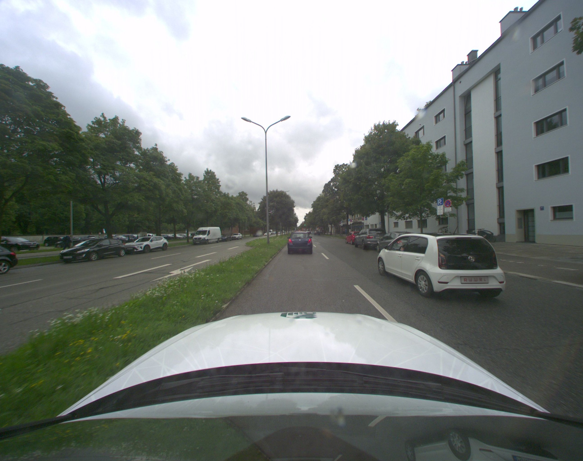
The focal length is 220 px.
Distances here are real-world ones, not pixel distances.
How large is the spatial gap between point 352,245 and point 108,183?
2412 centimetres

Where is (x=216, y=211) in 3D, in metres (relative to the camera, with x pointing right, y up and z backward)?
(-14.57, 3.23, -39.94)

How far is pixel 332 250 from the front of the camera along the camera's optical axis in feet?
56.3

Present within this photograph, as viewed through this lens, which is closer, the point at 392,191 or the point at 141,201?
the point at 392,191

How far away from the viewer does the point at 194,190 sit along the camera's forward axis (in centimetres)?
3302

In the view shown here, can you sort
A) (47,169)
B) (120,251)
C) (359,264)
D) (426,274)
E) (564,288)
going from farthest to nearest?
1. (120,251)
2. (47,169)
3. (359,264)
4. (564,288)
5. (426,274)

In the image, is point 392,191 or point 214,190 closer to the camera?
point 392,191

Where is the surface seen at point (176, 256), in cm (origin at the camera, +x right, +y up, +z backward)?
(-825, -185, -1513)

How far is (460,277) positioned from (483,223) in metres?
20.2

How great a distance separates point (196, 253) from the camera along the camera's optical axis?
1631 centimetres

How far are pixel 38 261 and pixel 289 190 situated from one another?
1507 inches

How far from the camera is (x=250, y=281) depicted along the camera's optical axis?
640 centimetres

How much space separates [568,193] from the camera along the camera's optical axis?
13033 millimetres

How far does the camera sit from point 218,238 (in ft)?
120

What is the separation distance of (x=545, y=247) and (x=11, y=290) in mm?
23991

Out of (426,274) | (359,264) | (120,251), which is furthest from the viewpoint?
(120,251)

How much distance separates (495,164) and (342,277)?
19878 millimetres

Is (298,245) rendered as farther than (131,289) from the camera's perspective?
Yes

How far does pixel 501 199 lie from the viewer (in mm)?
17875

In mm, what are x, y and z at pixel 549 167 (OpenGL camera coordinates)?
(16544, 3989, -14193)

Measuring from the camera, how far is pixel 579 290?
5.46m

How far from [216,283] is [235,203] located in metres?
50.2

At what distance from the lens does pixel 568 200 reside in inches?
514
